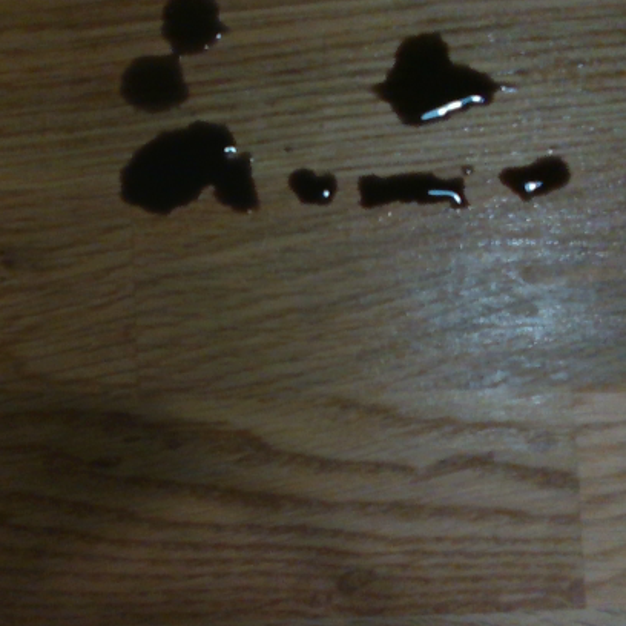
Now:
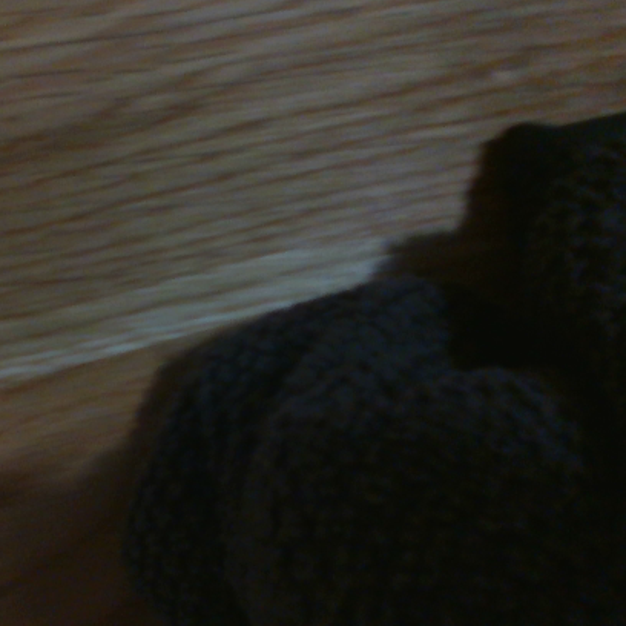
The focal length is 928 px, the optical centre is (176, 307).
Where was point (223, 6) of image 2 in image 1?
out of view
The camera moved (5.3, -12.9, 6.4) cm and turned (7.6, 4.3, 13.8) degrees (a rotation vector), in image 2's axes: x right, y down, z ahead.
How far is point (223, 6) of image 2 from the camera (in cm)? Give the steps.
Match in image 1: out of view, so can't triangulate
Depth by eye ≈ 20.7 cm
